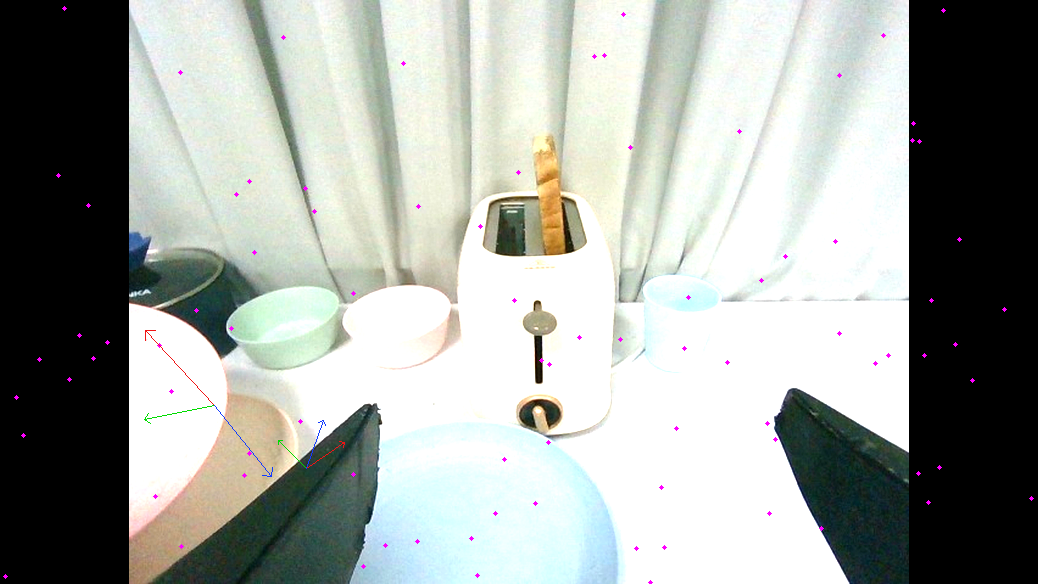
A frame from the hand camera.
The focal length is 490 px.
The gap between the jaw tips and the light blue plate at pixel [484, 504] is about thirty-one centimetres.
